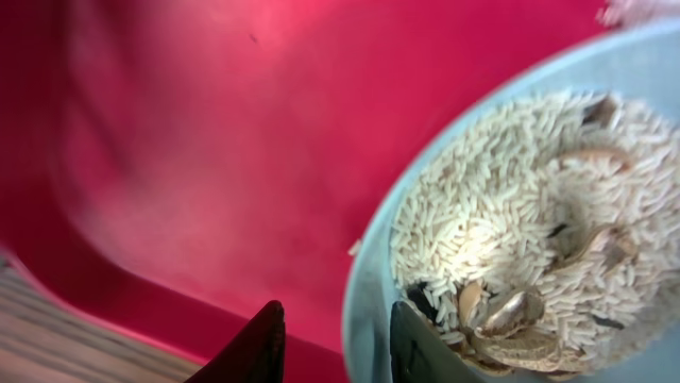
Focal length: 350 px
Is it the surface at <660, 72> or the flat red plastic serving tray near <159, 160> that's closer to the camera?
The surface at <660, 72>

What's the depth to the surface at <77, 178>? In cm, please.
12.2 cm

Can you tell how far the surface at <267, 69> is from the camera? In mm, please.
104 mm

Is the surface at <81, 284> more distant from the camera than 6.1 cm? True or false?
True

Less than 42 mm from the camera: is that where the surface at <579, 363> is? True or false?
False

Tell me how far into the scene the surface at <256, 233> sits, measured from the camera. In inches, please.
4.8 in

